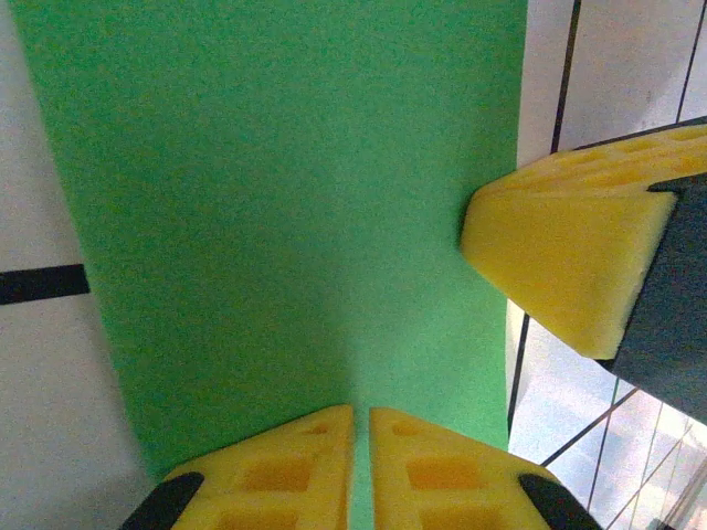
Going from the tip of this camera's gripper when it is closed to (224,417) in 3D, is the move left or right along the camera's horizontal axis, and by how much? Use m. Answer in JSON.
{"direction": "left", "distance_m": 0.023}

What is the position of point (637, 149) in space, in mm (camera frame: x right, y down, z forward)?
(66, -27, 100)

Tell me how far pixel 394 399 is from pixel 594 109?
0.345 feet

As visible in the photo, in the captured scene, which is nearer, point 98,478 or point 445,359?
point 98,478

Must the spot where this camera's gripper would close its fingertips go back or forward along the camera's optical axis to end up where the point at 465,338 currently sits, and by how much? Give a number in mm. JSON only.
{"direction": "forward", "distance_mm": 21}

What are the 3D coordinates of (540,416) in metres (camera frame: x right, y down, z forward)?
(0.070, 0.055, 0.160)

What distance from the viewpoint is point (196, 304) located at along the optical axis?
6.5 cm

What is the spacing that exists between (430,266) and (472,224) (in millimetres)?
14

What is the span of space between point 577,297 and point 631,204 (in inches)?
0.76

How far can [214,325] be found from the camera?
6.8cm

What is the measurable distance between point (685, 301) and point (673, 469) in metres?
0.408

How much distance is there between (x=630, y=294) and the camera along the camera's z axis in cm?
7.7

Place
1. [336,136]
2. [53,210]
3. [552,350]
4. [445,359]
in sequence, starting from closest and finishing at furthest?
[53,210], [336,136], [445,359], [552,350]

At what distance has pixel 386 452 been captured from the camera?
70 millimetres

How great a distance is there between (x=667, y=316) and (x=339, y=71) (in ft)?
0.233

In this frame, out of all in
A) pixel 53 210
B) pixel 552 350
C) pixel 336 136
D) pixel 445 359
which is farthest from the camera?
pixel 552 350

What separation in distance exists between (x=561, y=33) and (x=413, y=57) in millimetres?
56

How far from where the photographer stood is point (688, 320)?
0.248 feet

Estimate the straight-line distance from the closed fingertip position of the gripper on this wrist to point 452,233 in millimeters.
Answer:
48

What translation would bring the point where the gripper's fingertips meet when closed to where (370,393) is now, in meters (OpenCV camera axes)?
(0.003, -0.007, 0.001)

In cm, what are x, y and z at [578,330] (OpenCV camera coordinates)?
(4.3, 1.2, 8.3)

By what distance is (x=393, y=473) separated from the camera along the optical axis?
0.210 ft

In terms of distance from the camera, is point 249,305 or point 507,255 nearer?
point 249,305

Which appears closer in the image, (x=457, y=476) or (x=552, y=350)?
(x=457, y=476)

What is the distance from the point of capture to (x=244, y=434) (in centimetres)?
7.7

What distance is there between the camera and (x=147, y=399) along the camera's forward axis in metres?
0.064

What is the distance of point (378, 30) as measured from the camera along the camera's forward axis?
0.074m
